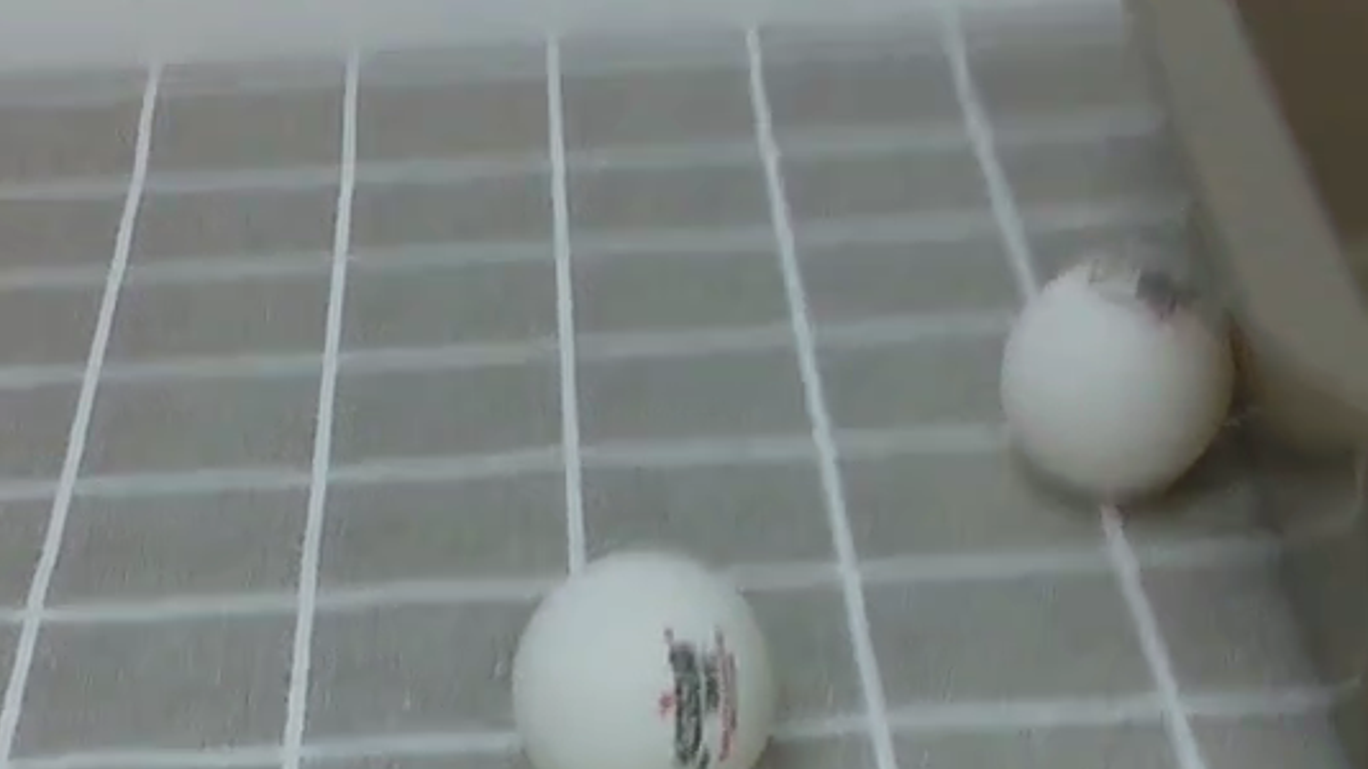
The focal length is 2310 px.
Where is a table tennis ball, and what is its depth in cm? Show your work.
Position in the image: (639, 672)
Edges: (526, 749), (760, 632)
Size in the image = √((760 − 526)² + (749 − 632)²) = 262 px
Physical size ≈ 4.0 cm
Depth = focal length × physical size ÷ size in the image = 2310 × 4.0 ÷ 262 = 35.3 cm
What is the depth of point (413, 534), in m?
0.417
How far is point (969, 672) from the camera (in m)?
0.383
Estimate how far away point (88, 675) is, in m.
0.390
